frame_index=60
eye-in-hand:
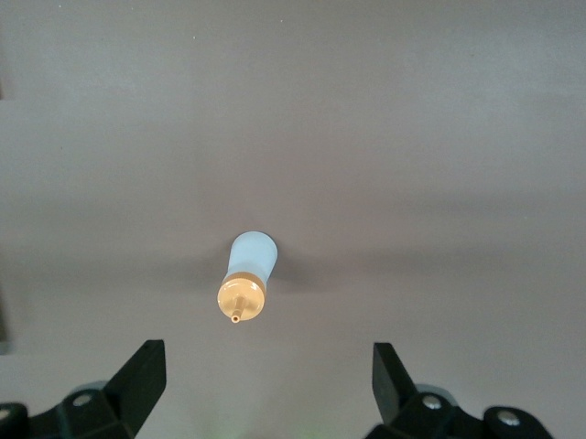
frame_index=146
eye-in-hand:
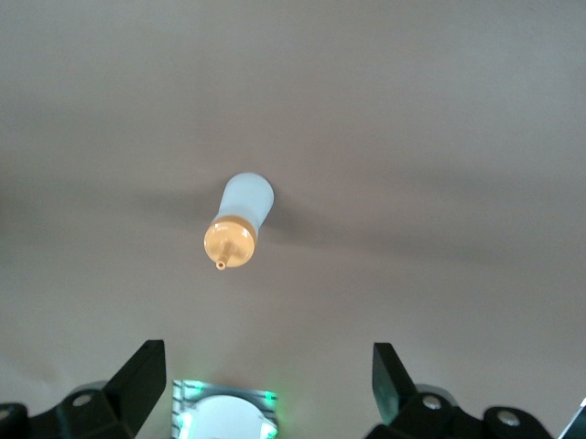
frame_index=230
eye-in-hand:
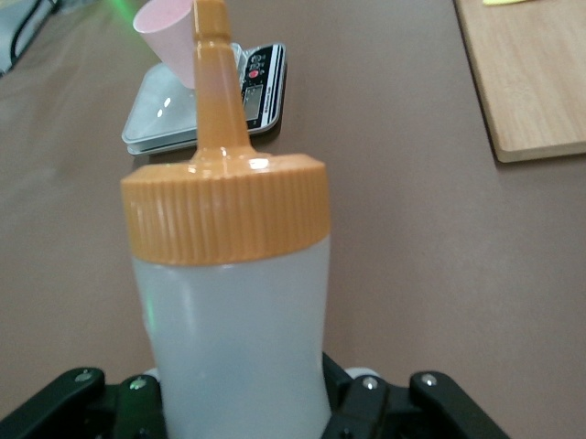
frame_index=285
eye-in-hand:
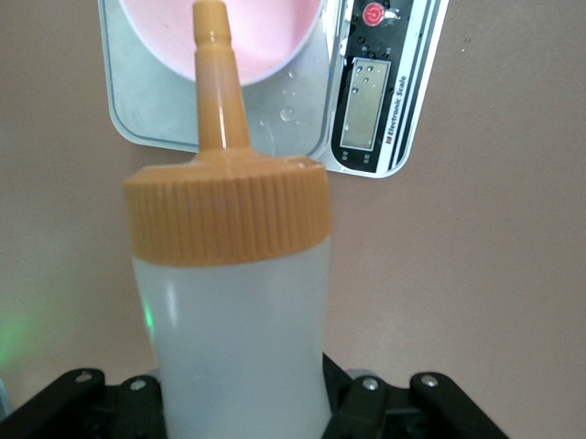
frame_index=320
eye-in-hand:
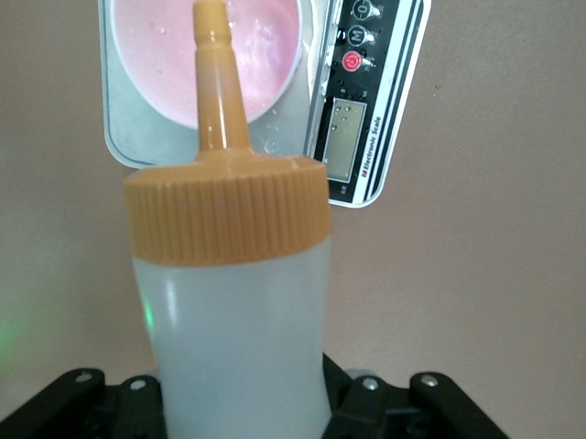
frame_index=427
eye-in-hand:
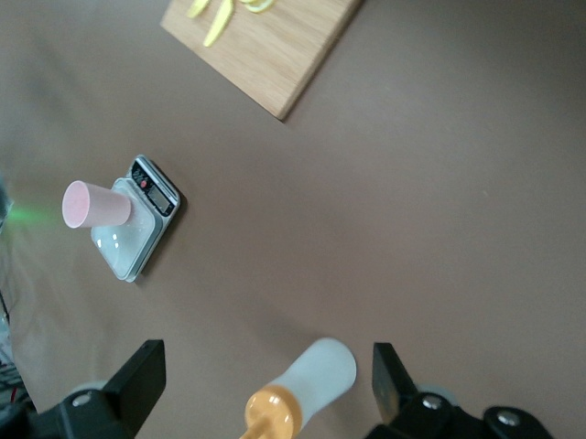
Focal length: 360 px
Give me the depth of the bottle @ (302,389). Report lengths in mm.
It's about 356 millimeters away.
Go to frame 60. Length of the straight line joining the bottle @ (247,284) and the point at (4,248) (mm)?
That's roughly 429 millimeters.
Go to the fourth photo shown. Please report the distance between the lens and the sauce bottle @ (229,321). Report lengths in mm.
Around 78 millimeters.
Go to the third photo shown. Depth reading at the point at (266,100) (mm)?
Looks like 403 millimeters.
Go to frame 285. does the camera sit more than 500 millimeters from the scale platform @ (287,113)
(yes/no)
no
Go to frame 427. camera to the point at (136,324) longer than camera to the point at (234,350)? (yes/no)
yes
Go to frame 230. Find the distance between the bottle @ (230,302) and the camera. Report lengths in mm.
Maybe 77 millimeters.
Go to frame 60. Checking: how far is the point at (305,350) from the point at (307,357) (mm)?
Looks like 17 millimeters.
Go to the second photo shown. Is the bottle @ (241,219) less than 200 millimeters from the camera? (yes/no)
no
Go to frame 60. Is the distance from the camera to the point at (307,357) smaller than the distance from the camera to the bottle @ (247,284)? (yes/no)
no
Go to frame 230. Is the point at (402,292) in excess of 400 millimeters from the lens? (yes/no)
no
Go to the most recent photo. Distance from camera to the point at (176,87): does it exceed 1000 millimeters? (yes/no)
no
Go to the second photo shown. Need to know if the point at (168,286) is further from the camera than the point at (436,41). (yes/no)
yes
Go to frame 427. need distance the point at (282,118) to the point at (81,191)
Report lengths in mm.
Close to 343 millimeters.
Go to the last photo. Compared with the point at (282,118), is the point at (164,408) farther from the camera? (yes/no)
yes
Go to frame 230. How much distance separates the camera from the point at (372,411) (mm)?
About 97 millimeters from the camera.
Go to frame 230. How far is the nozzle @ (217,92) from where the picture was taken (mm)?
It's about 83 millimeters away.
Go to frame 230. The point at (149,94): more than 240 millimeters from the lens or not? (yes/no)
yes
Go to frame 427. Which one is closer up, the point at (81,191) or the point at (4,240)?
Closer: the point at (81,191)
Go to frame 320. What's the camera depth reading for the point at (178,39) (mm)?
Close to 149 millimeters.
